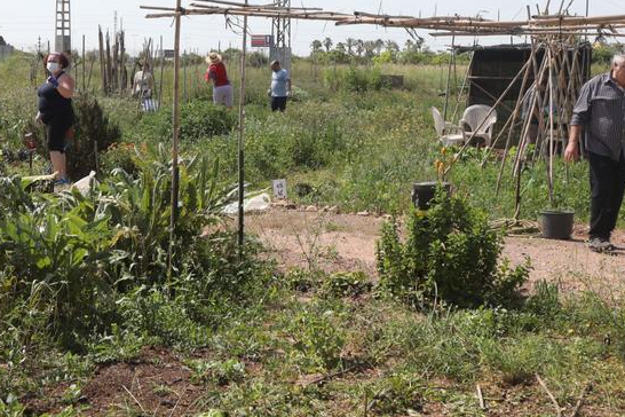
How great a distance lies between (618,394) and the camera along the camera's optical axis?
17.0ft

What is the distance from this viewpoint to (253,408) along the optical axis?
4.60m

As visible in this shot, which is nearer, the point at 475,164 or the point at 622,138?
the point at 622,138

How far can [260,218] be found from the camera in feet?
33.6

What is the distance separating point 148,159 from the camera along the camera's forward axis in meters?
7.08

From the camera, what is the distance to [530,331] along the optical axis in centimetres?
626

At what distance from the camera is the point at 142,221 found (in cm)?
655

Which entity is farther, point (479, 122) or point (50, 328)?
point (479, 122)

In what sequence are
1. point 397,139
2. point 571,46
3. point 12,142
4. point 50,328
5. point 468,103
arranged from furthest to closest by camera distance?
point 468,103 > point 397,139 > point 571,46 > point 12,142 > point 50,328

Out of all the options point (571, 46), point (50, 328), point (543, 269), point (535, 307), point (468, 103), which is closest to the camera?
point (50, 328)

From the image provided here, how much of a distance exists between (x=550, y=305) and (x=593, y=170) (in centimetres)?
259

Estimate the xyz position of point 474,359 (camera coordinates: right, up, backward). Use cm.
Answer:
(85, -80, -552)

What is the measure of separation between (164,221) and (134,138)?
7.99 meters

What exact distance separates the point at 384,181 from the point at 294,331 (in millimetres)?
6066

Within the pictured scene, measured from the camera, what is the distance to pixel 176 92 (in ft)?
22.5

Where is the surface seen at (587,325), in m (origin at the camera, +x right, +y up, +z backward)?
(1.63, -0.70, -6.28)

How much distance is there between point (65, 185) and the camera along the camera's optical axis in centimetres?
810

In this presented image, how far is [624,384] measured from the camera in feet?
17.4

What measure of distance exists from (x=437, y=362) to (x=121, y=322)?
1.81 metres

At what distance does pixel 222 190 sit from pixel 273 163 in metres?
6.13

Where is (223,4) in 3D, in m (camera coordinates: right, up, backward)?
(-0.64, 1.48, -7.26)

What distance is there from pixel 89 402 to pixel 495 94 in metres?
13.4

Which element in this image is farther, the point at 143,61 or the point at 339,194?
the point at 143,61
